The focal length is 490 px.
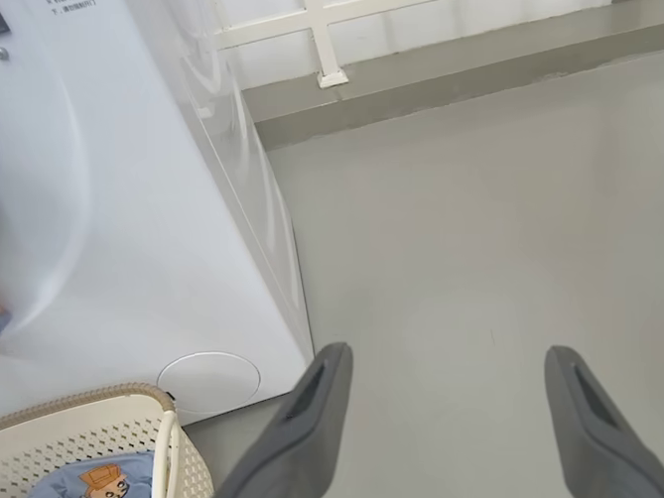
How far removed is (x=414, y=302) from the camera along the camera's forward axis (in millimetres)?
693

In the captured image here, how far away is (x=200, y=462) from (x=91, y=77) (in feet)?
1.195

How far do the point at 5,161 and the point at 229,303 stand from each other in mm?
210

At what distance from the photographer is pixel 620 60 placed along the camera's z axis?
3.732ft

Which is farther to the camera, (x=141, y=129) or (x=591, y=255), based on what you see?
(x=591, y=255)

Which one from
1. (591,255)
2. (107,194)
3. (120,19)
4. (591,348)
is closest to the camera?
(120,19)

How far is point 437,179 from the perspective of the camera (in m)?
0.927

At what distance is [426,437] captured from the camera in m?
0.527

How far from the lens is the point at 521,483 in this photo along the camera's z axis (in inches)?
17.88

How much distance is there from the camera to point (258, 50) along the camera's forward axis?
120.2cm

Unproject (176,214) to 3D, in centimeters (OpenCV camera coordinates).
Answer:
(-12.9, -2.8, 45.1)

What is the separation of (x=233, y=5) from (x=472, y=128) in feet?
1.901

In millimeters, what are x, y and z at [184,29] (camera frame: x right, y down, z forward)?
(-132, -200, 489)

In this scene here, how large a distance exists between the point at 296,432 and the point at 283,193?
0.955m

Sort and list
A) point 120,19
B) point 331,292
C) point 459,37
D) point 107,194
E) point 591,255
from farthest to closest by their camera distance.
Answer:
1. point 459,37
2. point 331,292
3. point 591,255
4. point 107,194
5. point 120,19

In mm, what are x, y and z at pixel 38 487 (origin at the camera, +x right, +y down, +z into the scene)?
(-307, 253, 559)

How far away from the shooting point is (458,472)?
485 mm

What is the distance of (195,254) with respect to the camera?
477 mm

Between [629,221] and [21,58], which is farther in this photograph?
[629,221]

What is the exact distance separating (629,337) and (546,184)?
36.5 centimetres

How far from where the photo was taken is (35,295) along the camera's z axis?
49.3 cm

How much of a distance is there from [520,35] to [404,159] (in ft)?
1.847

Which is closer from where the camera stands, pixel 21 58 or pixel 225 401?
pixel 21 58
